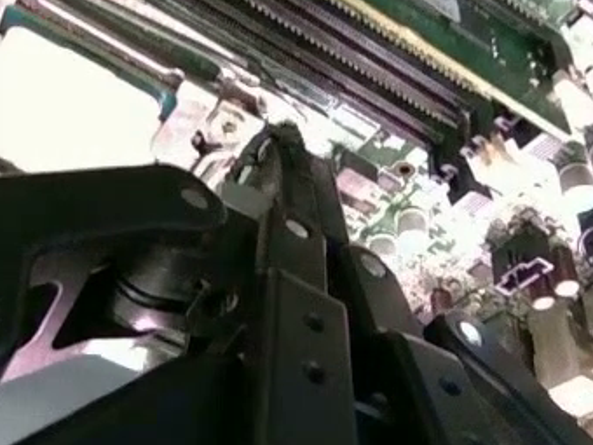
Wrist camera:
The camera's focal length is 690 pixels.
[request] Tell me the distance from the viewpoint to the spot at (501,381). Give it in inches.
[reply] Approximately 5 inches
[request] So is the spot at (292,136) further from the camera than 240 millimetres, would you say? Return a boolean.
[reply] False
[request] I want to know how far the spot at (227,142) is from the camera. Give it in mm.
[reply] Approximately 171 millimetres
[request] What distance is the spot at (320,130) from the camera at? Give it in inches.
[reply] Approximately 7 inches
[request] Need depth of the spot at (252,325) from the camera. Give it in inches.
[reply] Approximately 4 inches
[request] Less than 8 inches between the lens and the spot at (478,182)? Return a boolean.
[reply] True
